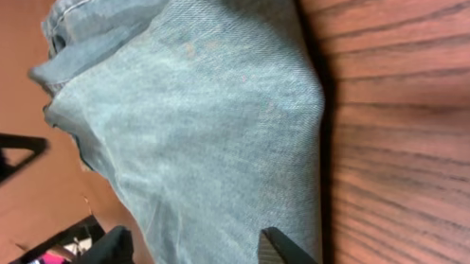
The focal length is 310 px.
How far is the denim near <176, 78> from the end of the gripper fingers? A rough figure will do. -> 0.10m.
